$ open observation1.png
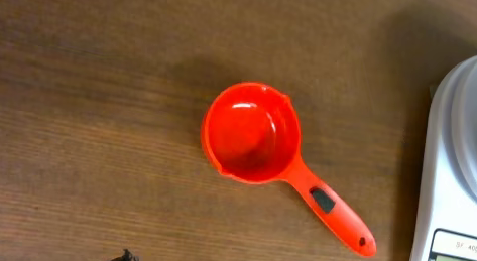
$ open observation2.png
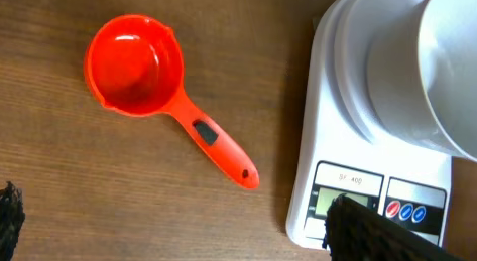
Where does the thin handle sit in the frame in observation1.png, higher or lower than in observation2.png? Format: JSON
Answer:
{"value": "lower"}
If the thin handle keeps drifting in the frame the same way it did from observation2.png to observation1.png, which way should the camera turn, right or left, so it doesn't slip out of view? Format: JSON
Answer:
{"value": "right"}
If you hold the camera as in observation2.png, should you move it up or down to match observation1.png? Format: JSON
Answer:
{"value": "up"}
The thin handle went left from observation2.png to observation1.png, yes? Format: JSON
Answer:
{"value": "no"}
